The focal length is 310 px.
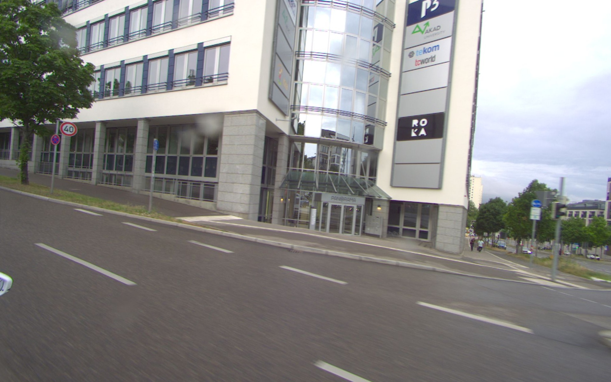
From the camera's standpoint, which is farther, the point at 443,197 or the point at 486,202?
the point at 486,202

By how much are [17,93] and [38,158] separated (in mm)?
15755

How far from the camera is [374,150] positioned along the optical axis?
24.0 m

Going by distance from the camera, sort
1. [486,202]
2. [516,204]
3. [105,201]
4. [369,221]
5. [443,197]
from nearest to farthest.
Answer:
[105,201] → [443,197] → [369,221] → [516,204] → [486,202]

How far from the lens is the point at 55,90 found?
47.9 feet

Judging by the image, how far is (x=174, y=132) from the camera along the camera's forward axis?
72.3 ft

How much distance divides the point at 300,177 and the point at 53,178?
20.5m

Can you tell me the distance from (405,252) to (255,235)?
20.8 feet

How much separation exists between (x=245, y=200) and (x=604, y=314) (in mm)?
13039

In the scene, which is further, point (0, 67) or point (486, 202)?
point (486, 202)

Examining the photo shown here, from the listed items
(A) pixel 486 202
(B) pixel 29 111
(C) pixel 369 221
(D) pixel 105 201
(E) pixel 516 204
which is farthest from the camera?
(A) pixel 486 202

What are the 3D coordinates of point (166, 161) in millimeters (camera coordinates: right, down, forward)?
(-9708, -2533, 21707)

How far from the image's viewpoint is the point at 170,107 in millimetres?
18509

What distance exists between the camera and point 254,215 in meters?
16.1

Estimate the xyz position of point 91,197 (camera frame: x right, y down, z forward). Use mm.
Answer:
(-9985, -108, 14588)

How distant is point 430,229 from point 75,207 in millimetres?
21518

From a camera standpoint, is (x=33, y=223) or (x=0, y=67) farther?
(x=0, y=67)

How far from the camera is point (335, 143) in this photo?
22.3 metres

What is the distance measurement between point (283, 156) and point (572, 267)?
67.8 feet

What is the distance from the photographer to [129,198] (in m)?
17.7

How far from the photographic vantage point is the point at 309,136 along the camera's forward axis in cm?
2111

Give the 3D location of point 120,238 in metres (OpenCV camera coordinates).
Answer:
(-4.32, 0.88, 7.28)

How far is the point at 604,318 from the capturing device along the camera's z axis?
634cm
